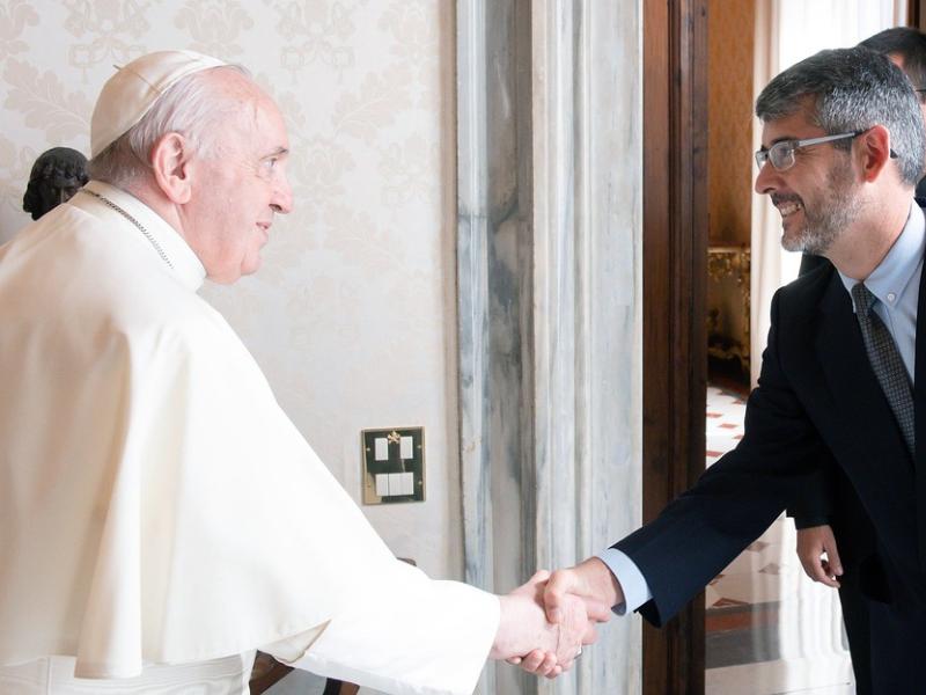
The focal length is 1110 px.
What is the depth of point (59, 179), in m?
2.16
